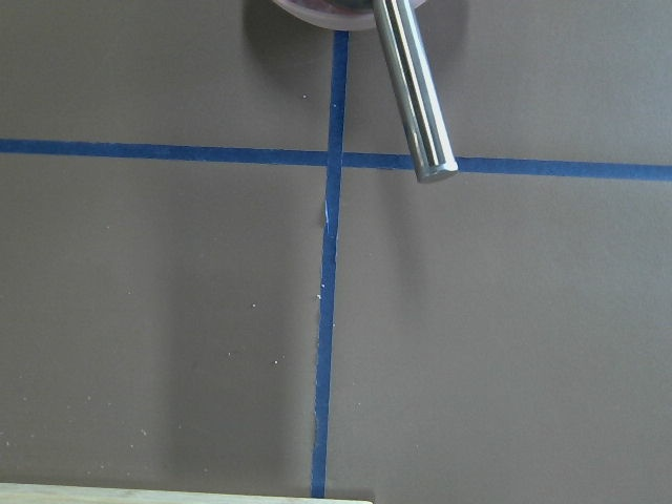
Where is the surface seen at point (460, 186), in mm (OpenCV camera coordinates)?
(83, -43, 329)

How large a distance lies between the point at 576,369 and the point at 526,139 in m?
0.160

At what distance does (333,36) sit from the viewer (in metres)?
0.328

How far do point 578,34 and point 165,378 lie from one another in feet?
1.208

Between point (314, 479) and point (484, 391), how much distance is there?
136mm

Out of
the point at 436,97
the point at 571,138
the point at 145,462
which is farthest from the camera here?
the point at 145,462

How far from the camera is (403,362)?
0.339 m

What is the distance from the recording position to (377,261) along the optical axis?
0.335 m

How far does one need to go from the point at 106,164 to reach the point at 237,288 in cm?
12.7

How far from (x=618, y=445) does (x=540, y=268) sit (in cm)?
13.5

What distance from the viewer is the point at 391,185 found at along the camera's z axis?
33.2cm

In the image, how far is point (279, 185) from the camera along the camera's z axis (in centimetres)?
33.6

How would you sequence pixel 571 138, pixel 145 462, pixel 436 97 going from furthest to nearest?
pixel 145 462
pixel 571 138
pixel 436 97

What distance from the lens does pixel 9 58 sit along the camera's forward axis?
34.1cm

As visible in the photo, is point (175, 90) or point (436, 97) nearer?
point (436, 97)

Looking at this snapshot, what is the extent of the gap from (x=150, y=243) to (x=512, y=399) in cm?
27.6

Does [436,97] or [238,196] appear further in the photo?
[238,196]

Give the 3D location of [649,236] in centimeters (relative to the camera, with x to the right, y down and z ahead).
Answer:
(20.9, -0.9, 32.4)

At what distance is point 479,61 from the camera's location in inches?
12.74

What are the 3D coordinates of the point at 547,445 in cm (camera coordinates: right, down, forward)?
(14.6, 13.6, 33.7)

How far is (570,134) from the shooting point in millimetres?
323

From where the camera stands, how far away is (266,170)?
1.102 ft

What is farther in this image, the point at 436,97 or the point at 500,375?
the point at 500,375
